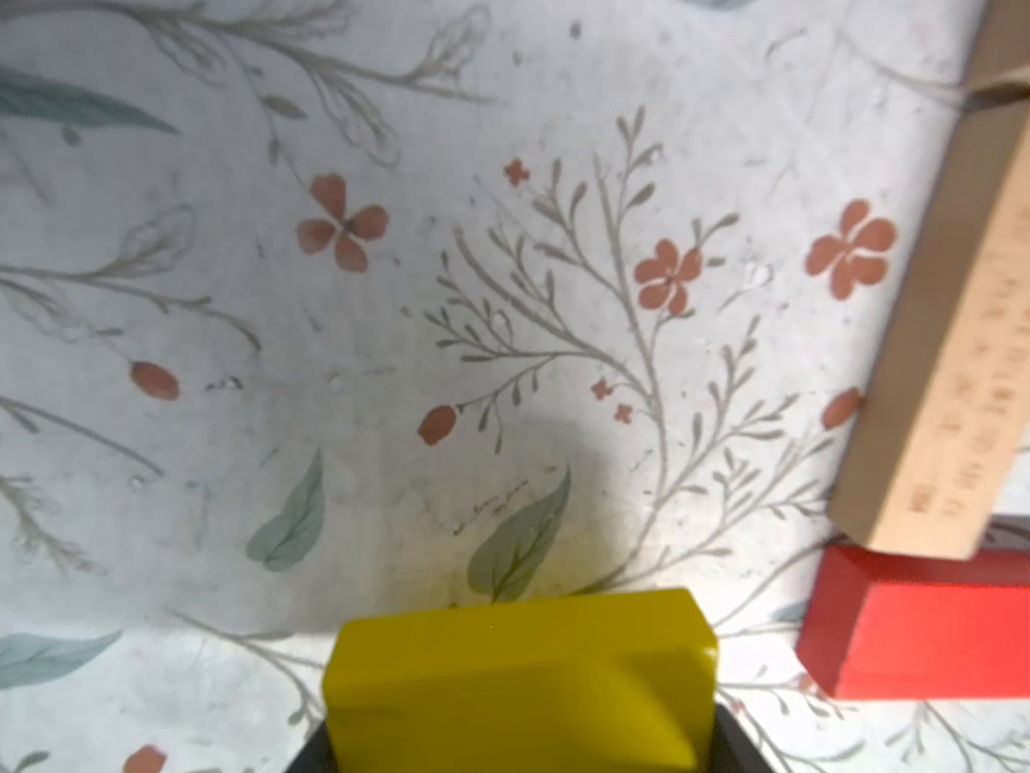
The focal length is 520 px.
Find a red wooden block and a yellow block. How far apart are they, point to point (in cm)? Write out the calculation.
Red wooden block: at (917, 627), depth ≈ 10.9 cm
Yellow block: at (540, 702), depth ≈ 8.1 cm
Difference in the image plane ≈ 8.0 cm
Depth difference = 10.9 - 8.1 = 2.8 cm
Distance = √(difference in the image plane² + depth difference²) = √(8.0² + 2.8²) = 8.5 cm
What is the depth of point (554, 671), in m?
0.080
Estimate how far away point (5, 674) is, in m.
0.104
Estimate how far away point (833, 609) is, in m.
0.114
